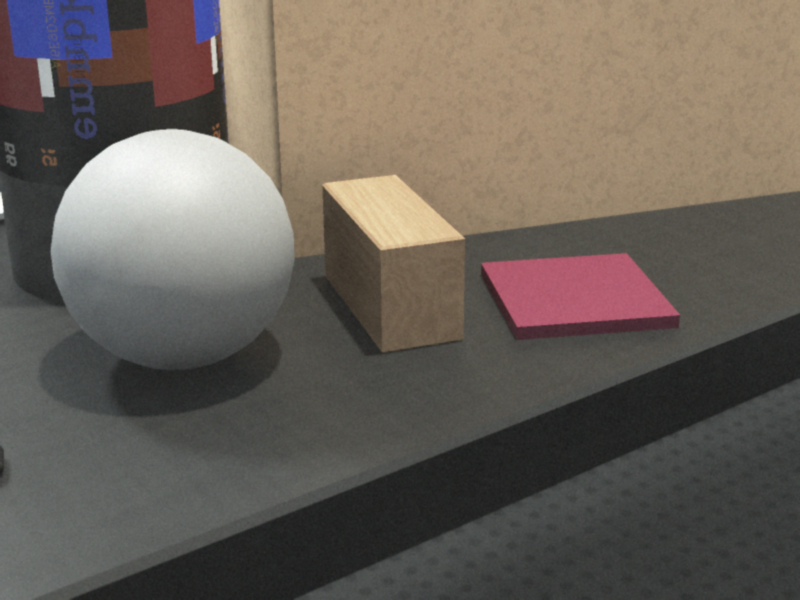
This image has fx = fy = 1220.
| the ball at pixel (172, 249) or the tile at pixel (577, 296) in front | the ball |
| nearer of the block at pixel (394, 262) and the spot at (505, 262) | the block at pixel (394, 262) |
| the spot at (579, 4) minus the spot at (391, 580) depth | -937 millimetres |
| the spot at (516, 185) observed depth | 442 millimetres |
